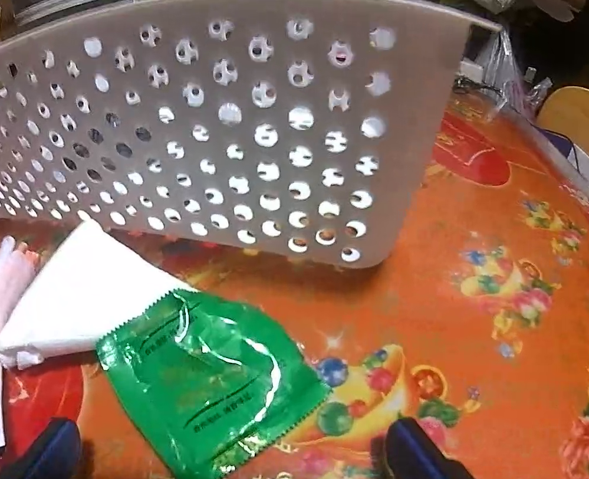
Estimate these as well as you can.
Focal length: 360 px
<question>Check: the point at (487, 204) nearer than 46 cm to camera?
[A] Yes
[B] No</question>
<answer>[A]</answer>
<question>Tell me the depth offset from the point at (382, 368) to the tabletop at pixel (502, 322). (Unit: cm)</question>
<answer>2.3 cm.</answer>
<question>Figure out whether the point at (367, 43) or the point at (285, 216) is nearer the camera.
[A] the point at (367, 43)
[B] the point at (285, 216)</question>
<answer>[A]</answer>
